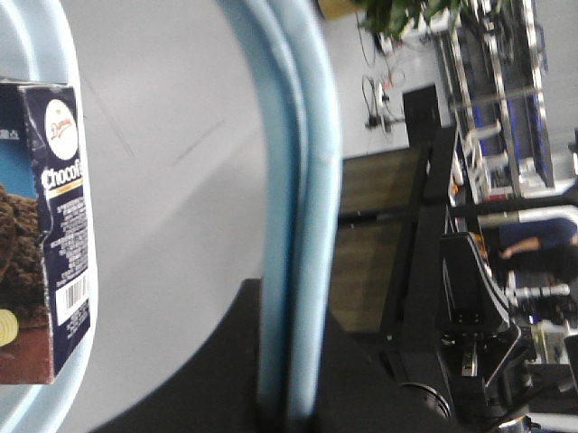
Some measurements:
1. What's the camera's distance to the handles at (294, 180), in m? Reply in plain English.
From the viewpoint of this photo, the handles at (294, 180) is 0.074 metres away.
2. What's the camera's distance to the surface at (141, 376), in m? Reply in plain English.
From the viewpoint of this photo, the surface at (141, 376) is 1.273 metres away.
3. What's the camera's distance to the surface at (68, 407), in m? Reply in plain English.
From the viewpoint of this photo, the surface at (68, 407) is 0.219 metres away.
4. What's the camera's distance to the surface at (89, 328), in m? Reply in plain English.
From the viewpoint of this photo, the surface at (89, 328) is 0.226 metres away.
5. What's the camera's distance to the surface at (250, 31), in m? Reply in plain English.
From the viewpoint of this photo, the surface at (250, 31) is 0.070 metres away.
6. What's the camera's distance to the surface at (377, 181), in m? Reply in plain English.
From the viewpoint of this photo, the surface at (377, 181) is 2.252 metres away.
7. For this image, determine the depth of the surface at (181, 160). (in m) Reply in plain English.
The surface at (181, 160) appears at a camera distance of 1.560 metres.
